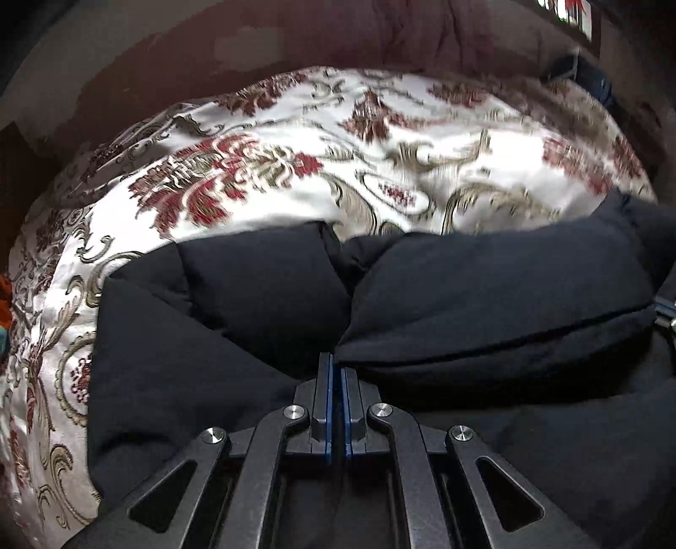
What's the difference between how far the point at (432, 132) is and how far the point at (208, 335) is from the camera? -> Estimated 16.8 cm.
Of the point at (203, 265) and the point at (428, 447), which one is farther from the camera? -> the point at (203, 265)
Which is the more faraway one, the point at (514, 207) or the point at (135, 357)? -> The point at (514, 207), it's more distant.
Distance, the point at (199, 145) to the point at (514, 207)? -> Straight line: 30.4 cm.
